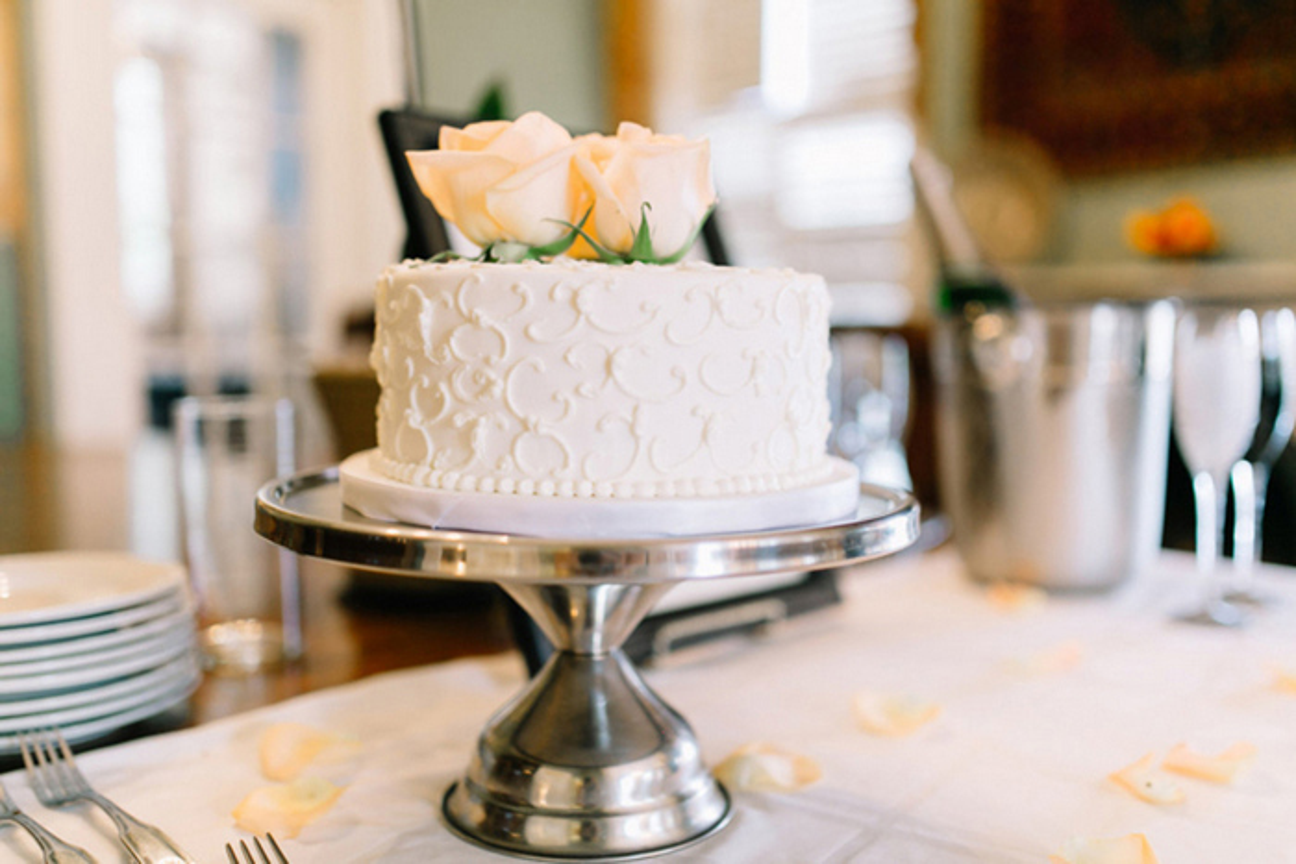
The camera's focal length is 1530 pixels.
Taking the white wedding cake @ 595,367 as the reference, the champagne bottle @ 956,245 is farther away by 46.2 cm.
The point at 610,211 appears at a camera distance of 68.5 cm.
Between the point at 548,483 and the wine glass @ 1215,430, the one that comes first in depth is the point at 548,483.
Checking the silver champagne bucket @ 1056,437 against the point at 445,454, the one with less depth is the point at 445,454.
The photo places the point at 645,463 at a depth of 66.0 cm.
